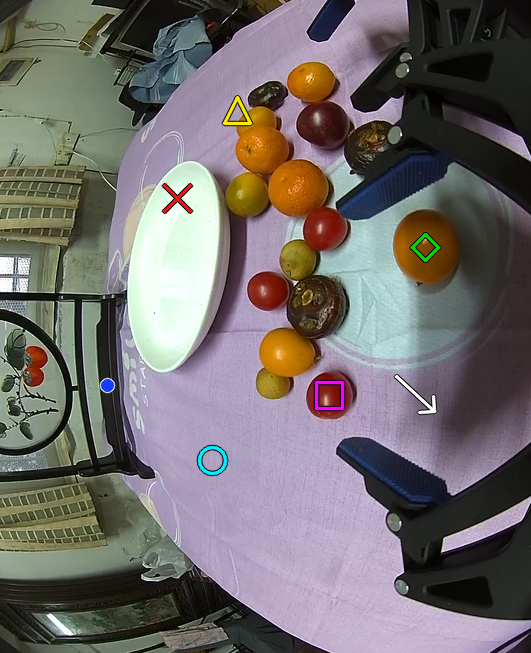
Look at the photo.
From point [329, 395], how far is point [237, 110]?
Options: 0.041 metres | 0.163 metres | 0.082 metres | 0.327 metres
0.327 metres
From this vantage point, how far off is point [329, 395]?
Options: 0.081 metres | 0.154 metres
0.154 metres
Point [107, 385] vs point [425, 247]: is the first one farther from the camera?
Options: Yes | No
Yes
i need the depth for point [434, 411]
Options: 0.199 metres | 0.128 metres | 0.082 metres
0.128 metres
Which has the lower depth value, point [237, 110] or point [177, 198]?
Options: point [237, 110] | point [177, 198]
point [237, 110]
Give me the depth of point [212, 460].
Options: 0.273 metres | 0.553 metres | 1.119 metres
0.273 metres
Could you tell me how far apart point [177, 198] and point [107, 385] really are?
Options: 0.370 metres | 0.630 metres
0.370 metres
